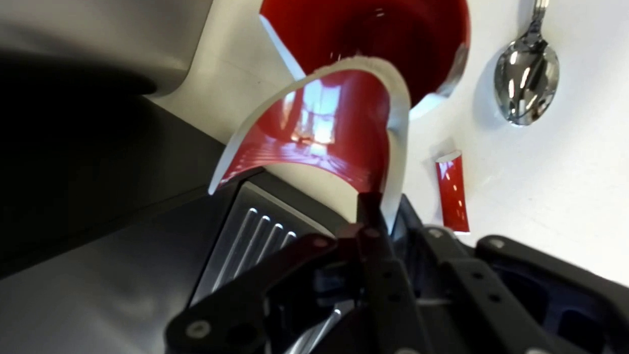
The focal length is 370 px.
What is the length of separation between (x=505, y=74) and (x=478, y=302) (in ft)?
0.589

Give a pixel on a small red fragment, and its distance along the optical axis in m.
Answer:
(452, 196), 0.253 m

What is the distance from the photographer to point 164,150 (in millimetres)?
245

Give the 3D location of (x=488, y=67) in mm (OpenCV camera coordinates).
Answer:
(111, -70, 238)

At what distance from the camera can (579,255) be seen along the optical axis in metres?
0.240

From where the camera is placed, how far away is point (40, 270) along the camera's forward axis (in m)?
0.130

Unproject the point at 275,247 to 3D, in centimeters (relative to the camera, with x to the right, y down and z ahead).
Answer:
(-2.8, 5.0, 26.6)

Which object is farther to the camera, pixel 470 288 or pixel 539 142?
pixel 539 142

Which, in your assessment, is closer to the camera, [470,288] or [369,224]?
[470,288]

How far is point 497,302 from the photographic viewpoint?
86 mm

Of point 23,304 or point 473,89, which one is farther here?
point 473,89

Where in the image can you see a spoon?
(526, 82)

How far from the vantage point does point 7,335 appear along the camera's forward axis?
0.130m

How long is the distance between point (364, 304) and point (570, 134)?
0.692 ft

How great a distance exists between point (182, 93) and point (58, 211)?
18.2cm

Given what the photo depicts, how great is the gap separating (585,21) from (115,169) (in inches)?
10.94

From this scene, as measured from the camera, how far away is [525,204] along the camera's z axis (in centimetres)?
24.5

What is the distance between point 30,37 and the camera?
0.587ft

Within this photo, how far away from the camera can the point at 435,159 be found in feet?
0.849
